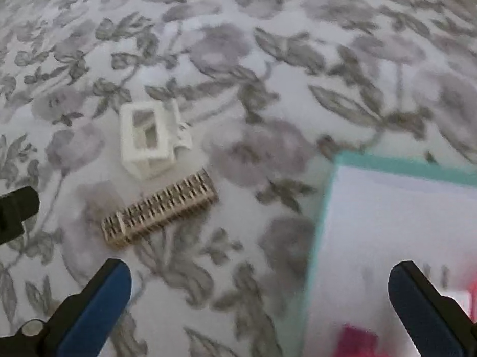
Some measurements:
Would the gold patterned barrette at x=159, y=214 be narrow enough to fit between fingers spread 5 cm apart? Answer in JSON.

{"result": true}

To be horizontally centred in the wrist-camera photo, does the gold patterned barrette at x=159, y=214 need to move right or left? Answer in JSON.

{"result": "right"}

